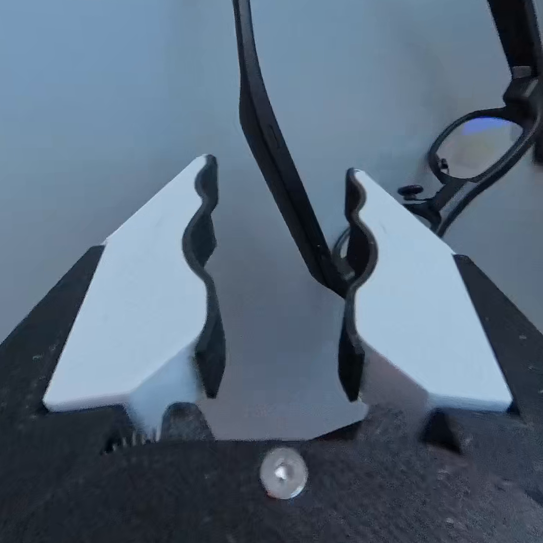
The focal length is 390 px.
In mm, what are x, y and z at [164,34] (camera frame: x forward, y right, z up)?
(156, -46, 104)

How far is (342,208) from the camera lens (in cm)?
21.0

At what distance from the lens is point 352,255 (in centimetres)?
11.5

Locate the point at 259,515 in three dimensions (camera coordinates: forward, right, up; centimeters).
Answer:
(5.2, -0.1, -2.8)

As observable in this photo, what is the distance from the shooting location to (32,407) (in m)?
0.068

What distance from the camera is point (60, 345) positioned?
76mm

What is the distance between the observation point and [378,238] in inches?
3.81

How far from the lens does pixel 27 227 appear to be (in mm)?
167

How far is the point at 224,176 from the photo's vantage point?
18.5 cm

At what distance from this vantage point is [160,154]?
173 millimetres

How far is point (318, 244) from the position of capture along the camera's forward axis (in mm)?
157
